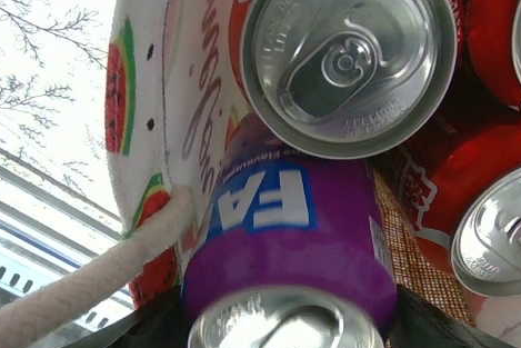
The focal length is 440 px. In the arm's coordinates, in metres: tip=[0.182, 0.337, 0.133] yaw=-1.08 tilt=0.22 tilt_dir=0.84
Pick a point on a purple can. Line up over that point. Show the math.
Purple can: pixel (286, 232)
Going straight down, the gripper lands at: (287, 280)
Error right in the picture ≈ 0.002 m
Error up in the picture ≈ 0.039 m
Picture right, in the arm's axes = (cos(yaw), sin(yaw)) = (cos(-1.08), sin(-1.08)) = (0.471, -0.882)
Picture up, in the arm's axes = (-sin(yaw), cos(yaw)) = (0.882, 0.471)
Move = error right × picture right + error up × picture up = 0.002 × (0.471, -0.882) + 0.039 × (0.882, 0.471) = (0.035, 0.017) m
Goal = tip + move = (0.182, 0.337) + (0.035, 0.017) = (0.217, 0.354) m
Distance to move = √(0.035² + 0.017²) = 0.039 m
Lined up before the move (within 0.02 m)? 0.039 ≥ 0.02, so no
